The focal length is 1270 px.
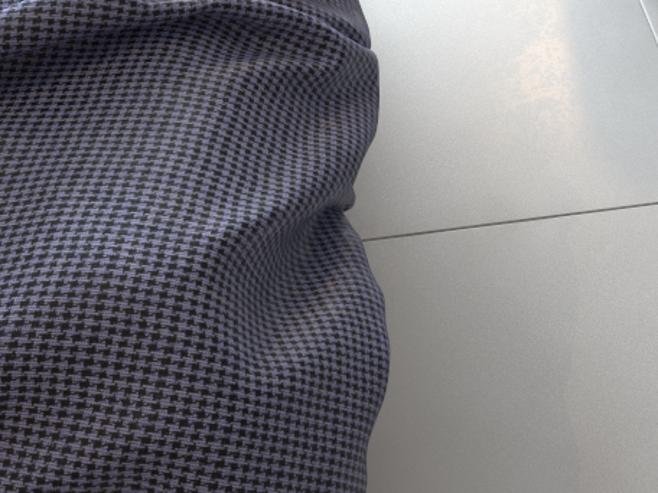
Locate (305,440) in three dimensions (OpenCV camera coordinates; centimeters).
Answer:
(-2, 15, 109)

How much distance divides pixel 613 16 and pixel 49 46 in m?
1.05

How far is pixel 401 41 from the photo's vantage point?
197cm

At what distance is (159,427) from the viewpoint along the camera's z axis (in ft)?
3.37

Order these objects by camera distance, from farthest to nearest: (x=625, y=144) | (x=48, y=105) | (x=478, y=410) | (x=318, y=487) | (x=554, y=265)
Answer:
(x=625, y=144), (x=554, y=265), (x=478, y=410), (x=48, y=105), (x=318, y=487)

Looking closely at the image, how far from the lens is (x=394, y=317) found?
5.39 ft

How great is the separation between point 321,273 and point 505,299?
0.48m

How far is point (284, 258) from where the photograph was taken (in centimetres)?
121

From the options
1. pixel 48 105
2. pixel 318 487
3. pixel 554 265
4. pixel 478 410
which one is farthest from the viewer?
pixel 554 265

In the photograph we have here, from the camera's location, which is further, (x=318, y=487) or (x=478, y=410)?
(x=478, y=410)

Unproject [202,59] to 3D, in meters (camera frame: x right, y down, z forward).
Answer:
(-0.12, -0.17, 1.20)

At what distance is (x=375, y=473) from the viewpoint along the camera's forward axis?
4.96 ft

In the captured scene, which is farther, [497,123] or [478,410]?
[497,123]

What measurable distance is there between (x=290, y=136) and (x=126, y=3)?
0.20 meters

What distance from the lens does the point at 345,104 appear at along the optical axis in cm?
130

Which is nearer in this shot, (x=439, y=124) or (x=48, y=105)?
(x=48, y=105)

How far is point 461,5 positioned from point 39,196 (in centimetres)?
106

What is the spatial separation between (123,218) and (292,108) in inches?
9.1

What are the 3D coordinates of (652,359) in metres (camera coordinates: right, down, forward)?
(0.39, 0.14, 1.57)

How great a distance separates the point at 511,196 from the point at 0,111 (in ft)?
2.58

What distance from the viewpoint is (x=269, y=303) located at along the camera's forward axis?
1.16 metres

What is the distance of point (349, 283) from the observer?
1.23 metres

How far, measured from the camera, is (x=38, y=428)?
105cm
